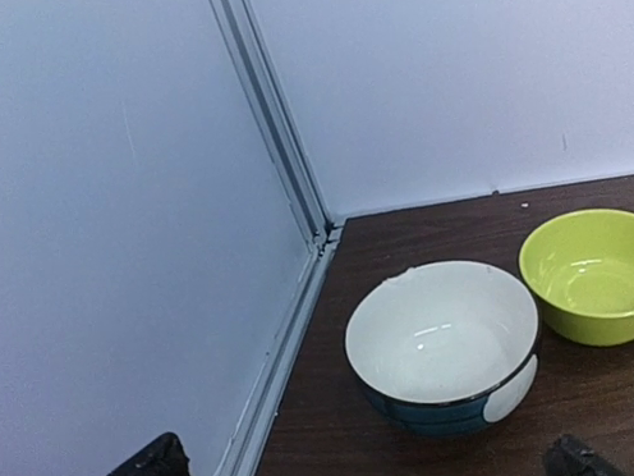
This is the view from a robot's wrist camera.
(1) What's the camera depth reading for the spot at column 583, row 117, in cm? Reply in plain English.
Solution: Estimated at 39.5 centimeters.
(2) depth from camera for the spot at column 504, row 339
I need it in cm. Reply in plain English.
Solution: 24.3 centimeters, roughly.
(3) what's the real distance the spot at column 285, row 376 to the spot at column 504, row 339
I need it in cm. Reply in plain English.
Solution: It's about 17.6 centimeters.
(4) How much depth separates the spot at column 495, row 360 from the spot at column 386, row 183, in cm? Reply in plain English.
Solution: About 26.7 centimeters further away.
(5) From the viewpoint of this shot, is the spot at column 197, row 297 under 15 centimeters away? Yes or no?
Solution: no
(6) How far from the camera would you say the spot at column 285, row 376 is, in cm? Reply in plain English.
Solution: That's 33.5 centimeters.
(7) So how far is the spot at column 386, row 183 from the spot at column 495, row 360, in cm? Reply in plain English.
Solution: 30.3 centimeters or so.
